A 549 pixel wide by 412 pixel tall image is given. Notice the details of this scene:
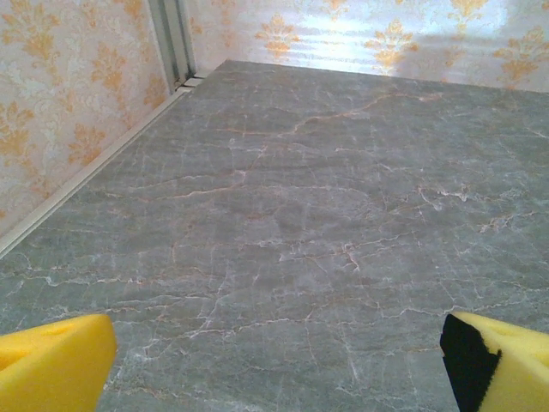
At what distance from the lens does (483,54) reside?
0.38m

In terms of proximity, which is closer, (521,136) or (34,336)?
(34,336)

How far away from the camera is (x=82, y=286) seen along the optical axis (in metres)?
0.21

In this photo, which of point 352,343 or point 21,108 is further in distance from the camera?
point 21,108

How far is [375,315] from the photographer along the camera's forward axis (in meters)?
0.19

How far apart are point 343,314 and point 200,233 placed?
0.364 feet

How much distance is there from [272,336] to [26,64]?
0.31 metres

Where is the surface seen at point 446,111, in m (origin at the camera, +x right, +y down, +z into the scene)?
(0.187, -0.101, 0.355)

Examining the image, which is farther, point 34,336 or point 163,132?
point 163,132

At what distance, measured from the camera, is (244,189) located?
0.27 m

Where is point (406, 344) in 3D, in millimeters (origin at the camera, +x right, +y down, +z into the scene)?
(71, 72, 176)

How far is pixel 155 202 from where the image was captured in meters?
0.26

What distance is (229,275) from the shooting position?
0.21 m

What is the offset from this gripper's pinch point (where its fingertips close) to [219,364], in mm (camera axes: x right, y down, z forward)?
(-27, 46, 78)

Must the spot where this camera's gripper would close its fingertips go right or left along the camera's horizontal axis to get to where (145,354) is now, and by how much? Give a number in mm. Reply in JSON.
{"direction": "left", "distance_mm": 67}

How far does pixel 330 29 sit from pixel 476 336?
0.42 m

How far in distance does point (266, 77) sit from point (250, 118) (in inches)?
4.08

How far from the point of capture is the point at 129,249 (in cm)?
22.9

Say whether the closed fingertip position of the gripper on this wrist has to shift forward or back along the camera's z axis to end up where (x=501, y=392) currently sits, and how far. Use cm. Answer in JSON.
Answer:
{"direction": "back", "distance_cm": 2.3}

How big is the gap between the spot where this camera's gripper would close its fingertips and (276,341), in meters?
0.09

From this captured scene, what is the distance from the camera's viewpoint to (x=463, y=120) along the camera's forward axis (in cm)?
33.9

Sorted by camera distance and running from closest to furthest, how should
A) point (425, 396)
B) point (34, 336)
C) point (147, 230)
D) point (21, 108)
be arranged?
point (34, 336), point (425, 396), point (147, 230), point (21, 108)

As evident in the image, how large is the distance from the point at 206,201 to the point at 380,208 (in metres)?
0.13

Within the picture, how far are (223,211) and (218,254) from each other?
0.04m

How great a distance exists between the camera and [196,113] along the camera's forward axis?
1.200 feet

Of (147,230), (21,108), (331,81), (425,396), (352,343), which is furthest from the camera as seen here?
(331,81)

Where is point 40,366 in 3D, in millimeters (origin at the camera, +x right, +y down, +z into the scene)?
(-47, 33, 69)
